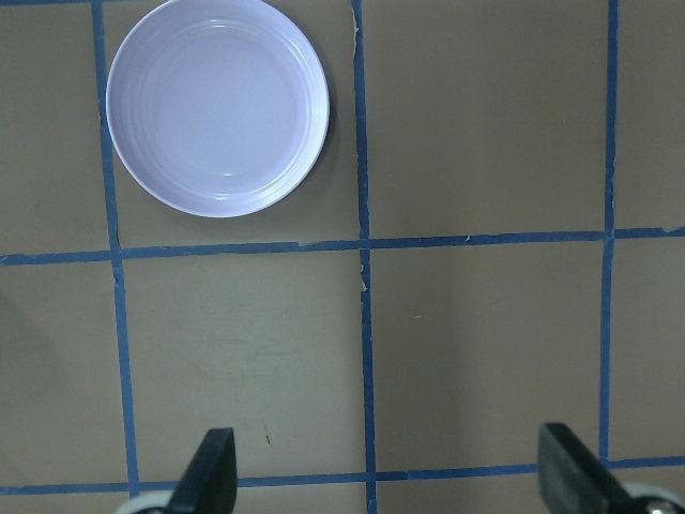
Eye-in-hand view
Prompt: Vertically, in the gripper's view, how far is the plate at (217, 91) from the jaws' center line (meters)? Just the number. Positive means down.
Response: -0.180

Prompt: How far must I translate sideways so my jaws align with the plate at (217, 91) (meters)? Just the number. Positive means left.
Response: +0.136

